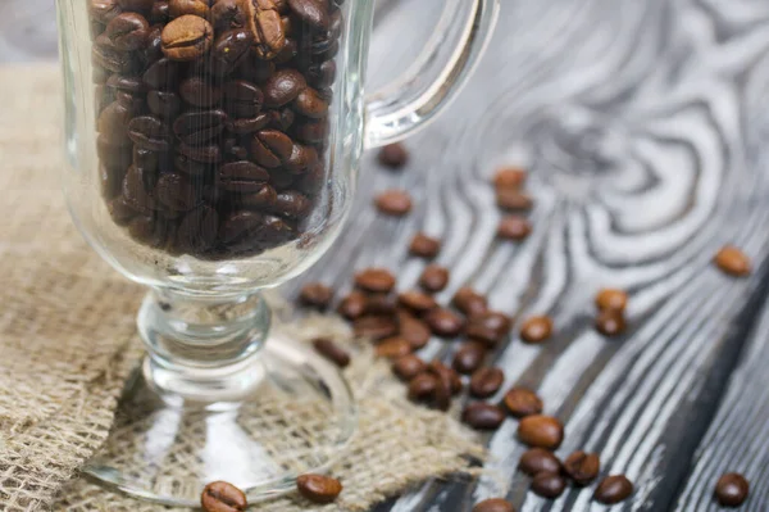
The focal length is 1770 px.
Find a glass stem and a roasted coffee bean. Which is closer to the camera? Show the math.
Glass stem: pixel (203, 344), depth ≈ 42.0 cm
Roasted coffee bean: pixel (187, 37), depth ≈ 36.4 cm
Comparison: 36.4 < 42.0
Answer: roasted coffee bean
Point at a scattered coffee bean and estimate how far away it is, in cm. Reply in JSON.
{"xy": [483, 416], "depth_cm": 44.5}
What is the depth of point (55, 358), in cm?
43.0
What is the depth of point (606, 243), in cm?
53.7
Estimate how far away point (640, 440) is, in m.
0.448
